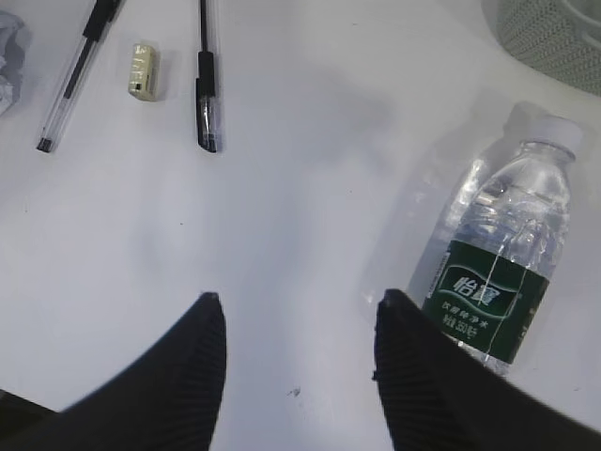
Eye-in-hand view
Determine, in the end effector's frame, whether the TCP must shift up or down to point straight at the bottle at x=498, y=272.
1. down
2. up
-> 1.
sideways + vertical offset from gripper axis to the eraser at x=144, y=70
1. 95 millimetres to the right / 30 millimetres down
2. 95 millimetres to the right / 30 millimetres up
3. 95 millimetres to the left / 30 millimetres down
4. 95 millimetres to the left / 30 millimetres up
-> 4.
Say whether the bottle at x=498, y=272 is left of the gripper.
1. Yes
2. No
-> 2.
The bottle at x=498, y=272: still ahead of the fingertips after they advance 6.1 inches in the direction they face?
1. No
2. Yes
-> 1.
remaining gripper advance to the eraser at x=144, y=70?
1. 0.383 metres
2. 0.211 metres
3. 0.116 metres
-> 2.
